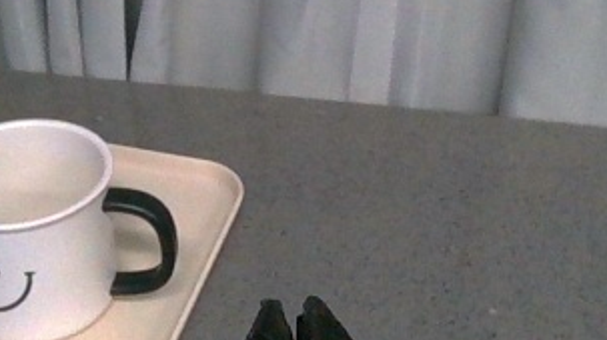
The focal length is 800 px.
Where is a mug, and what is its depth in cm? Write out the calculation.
Location: (21, 195)
Opposite edges: (17, 121), (88, 325)
Size in the image = sqrt((88 - 17)**2 + (325 - 121)**2) = 216 px
Actual size ~ 11.6 cm
Depth = focal length * actual size / size in the image = 800 * 11.6 / 216 = 43.0 cm
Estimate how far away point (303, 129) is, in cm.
61.0
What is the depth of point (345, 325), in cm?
43.0
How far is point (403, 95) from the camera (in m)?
0.633
